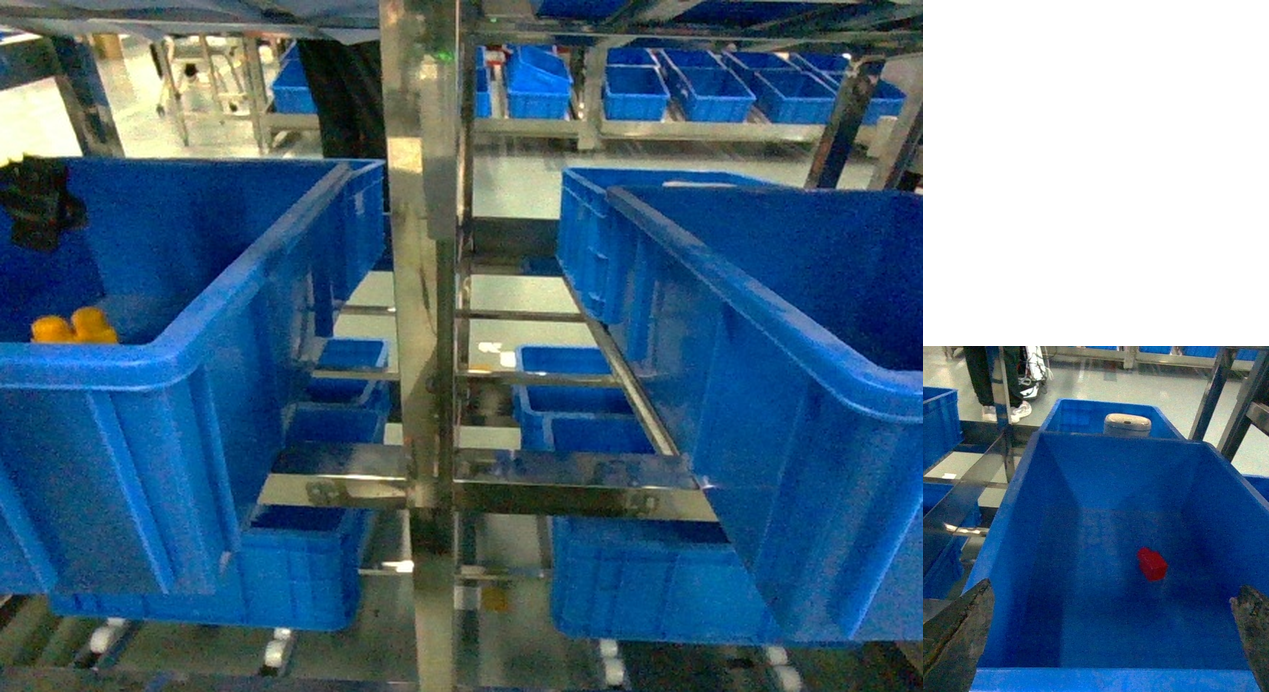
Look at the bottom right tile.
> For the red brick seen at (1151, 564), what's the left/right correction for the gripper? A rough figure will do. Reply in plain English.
Close to 9 cm to the right.
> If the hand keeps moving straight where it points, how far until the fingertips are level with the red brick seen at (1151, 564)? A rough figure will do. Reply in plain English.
The red brick seen at (1151, 564) is 31 cm ahead.
